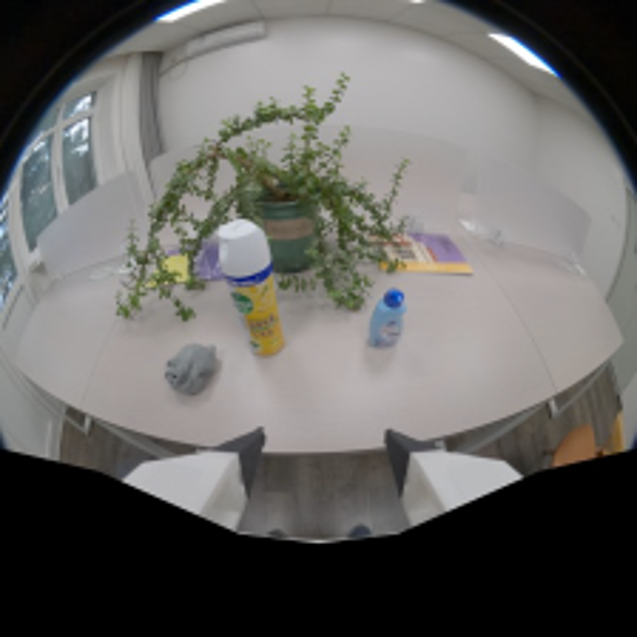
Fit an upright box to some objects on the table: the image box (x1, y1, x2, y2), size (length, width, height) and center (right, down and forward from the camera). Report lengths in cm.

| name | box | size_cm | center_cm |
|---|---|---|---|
| gray animal figurine | [165, 344, 216, 395] | [9.1, 6.1, 4.9] | [-19.5, 8.1, 35.0] |
| blue plastic bottle | [370, 287, 407, 347] | [5.0, 2.2, 10.8] | [10.5, 0.8, 37.0] |

